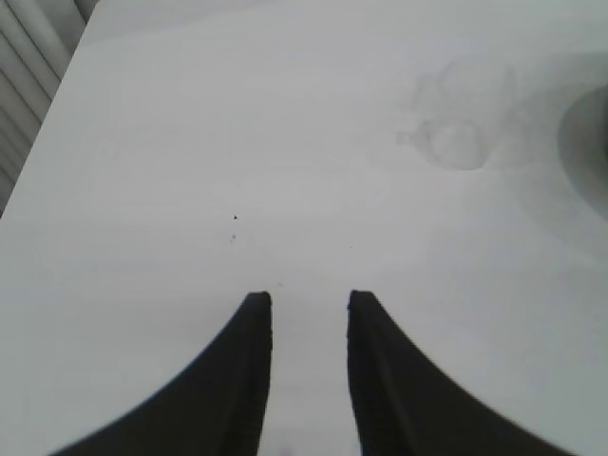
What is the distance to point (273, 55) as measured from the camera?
0.550m

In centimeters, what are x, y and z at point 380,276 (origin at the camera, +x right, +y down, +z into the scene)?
(5.6, 4.9, 38.9)

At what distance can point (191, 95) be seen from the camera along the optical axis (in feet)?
1.731

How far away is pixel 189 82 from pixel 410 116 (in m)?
0.243

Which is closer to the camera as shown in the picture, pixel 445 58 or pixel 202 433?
pixel 202 433

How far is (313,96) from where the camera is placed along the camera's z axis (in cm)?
50.6

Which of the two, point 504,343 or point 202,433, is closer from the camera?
point 202,433

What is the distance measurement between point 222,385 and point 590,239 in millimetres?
400

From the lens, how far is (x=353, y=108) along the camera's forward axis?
49.1 centimetres

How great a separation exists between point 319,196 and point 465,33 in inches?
10.68

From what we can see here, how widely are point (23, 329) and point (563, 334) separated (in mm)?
413

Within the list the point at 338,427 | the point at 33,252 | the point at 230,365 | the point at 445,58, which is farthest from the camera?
the point at 445,58

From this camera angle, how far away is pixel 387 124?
18.73 inches

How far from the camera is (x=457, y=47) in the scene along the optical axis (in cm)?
53.6

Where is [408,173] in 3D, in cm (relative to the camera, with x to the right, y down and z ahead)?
(8.8, -3.7, 44.1)

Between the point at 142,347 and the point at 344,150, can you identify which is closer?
the point at 142,347

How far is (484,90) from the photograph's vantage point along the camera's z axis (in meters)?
0.496

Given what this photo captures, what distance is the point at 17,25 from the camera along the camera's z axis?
26.46 inches

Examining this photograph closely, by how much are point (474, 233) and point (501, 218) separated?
0.028m

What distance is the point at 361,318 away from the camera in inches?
4.15

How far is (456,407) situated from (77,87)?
0.579 meters

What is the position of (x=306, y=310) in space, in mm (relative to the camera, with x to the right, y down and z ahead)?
(-3, 74, 379)

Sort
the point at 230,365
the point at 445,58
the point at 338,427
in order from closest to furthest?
the point at 230,365
the point at 338,427
the point at 445,58
